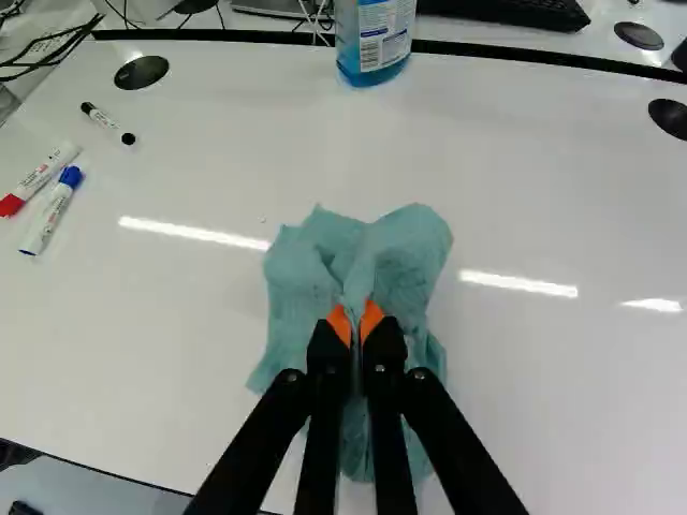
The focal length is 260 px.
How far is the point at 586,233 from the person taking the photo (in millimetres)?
277

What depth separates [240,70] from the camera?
0.406 meters

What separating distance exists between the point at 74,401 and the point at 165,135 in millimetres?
331

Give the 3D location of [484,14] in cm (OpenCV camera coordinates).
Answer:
(22.6, -43.5, 42.7)

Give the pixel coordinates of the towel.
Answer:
[406, 251]

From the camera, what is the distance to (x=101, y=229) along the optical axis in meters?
0.293

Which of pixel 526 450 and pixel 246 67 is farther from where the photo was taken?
pixel 246 67

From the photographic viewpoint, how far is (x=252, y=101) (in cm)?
37.6

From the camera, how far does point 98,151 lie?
34.3 centimetres

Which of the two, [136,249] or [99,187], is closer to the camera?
[136,249]

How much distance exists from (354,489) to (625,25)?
0.830 metres

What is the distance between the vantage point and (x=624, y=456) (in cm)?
19.6

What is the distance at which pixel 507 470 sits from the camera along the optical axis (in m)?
0.196

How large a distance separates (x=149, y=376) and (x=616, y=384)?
415 millimetres

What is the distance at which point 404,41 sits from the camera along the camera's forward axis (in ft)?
1.152

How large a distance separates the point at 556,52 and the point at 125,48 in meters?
0.745

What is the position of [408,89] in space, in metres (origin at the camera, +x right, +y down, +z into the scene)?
(0.082, -0.265, 0.379)

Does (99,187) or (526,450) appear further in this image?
(99,187)
